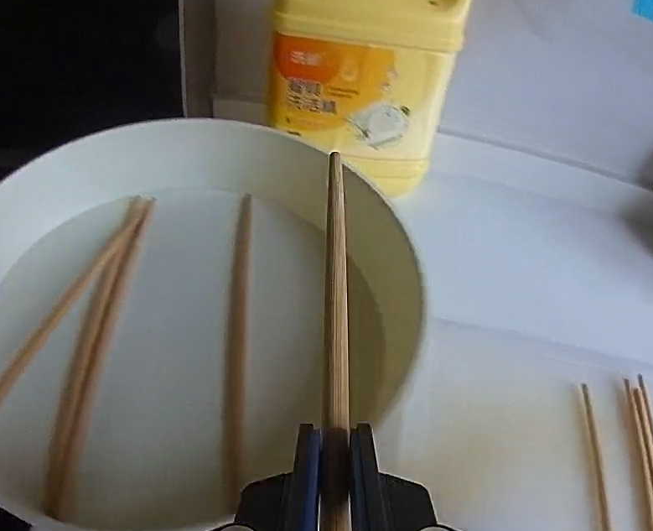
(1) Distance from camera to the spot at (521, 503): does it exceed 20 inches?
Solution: Nope.
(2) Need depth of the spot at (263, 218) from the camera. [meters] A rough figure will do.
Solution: ~0.37 meters.
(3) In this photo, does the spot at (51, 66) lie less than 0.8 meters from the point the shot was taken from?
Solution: Yep.
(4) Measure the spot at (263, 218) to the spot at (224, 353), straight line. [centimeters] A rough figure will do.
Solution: ~12 centimeters.
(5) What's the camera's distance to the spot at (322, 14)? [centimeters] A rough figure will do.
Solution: ~32 centimeters.
